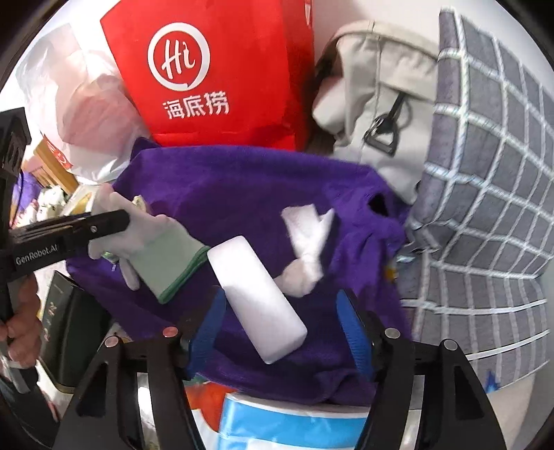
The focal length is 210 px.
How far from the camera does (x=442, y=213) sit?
4.84 inches

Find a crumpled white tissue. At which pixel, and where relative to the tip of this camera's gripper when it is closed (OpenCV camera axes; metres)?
(305, 249), offset (0.019, -0.024, 0.048)

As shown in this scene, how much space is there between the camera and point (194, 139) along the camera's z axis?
239mm

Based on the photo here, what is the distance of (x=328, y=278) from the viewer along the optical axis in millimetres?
166

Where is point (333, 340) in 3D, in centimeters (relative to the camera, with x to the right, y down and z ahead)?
(3.9, 7.9, 14.3)

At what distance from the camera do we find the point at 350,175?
198mm

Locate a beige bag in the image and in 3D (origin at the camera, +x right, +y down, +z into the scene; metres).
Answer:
(381, 104), at (0.090, -0.118, 0.150)

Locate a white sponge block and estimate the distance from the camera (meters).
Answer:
(256, 298), 0.127 meters

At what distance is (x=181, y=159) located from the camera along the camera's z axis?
0.244 meters

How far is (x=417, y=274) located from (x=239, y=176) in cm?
20.7

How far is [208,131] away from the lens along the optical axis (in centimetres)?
22.3

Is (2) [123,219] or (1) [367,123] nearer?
(2) [123,219]

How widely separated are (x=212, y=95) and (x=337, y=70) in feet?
0.438

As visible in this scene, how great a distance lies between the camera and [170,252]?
0.187 m

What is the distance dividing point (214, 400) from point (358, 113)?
0.286m

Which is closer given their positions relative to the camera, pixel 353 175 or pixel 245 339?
pixel 245 339

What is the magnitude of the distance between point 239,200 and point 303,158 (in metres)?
0.081

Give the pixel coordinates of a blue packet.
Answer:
(284, 426)

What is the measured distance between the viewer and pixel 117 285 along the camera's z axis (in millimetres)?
179

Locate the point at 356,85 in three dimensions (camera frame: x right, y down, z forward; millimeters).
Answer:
(68, -135, 150)
